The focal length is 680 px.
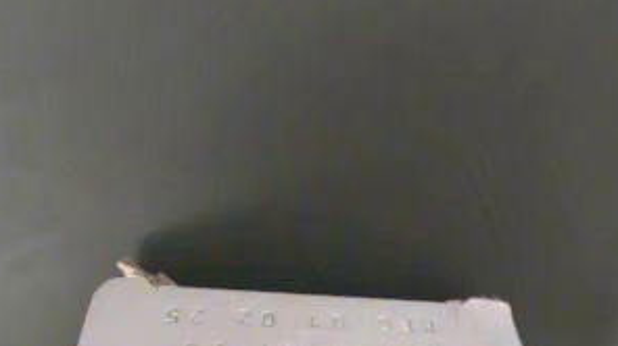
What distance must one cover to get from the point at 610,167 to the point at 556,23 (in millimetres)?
21

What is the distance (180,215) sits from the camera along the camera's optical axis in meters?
0.09

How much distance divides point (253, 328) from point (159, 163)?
0.086ft

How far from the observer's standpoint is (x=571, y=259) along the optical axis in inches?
3.65

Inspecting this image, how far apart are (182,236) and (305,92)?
0.082 feet

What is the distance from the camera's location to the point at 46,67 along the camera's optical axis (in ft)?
0.28

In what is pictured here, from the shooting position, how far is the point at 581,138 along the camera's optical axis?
88 millimetres

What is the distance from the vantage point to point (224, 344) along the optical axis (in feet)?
0.23

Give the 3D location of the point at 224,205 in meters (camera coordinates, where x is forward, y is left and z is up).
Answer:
(0.089, 0.011, -0.004)

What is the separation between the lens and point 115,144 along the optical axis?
8.7cm

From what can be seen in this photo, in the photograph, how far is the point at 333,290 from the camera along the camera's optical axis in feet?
0.30

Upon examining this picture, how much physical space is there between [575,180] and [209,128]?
49 millimetres

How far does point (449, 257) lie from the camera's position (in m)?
0.09

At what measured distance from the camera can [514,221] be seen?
9.1cm

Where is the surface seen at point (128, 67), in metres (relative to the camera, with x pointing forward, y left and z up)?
(0.084, 0.022, 0.013)

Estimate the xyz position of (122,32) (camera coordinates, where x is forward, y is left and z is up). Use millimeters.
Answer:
(83, 22, 16)

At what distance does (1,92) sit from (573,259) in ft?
0.26
